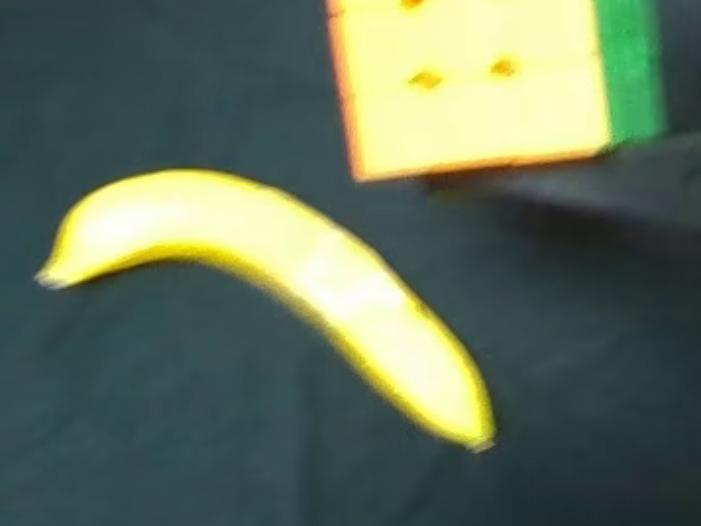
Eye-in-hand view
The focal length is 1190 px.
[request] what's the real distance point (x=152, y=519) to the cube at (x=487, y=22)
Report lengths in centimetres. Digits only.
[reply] 27.1
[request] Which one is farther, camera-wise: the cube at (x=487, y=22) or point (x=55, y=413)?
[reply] point (x=55, y=413)
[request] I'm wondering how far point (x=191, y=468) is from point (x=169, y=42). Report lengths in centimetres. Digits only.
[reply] 18.6
